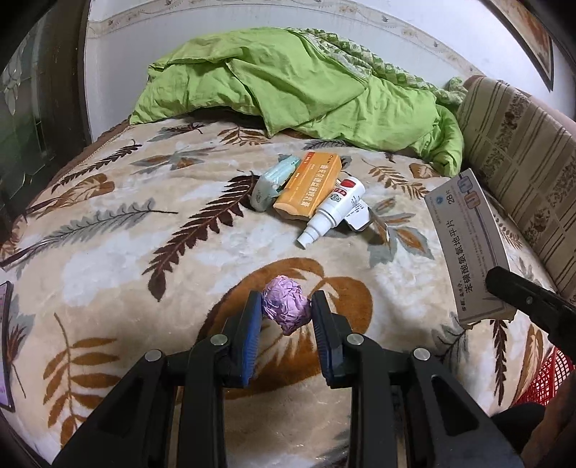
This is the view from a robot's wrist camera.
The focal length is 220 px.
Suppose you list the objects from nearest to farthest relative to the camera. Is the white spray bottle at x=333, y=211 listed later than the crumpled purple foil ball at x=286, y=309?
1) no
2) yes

2)

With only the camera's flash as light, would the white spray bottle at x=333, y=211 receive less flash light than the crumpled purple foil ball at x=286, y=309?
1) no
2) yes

2)

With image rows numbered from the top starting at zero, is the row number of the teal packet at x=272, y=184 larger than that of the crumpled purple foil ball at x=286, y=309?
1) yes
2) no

2)

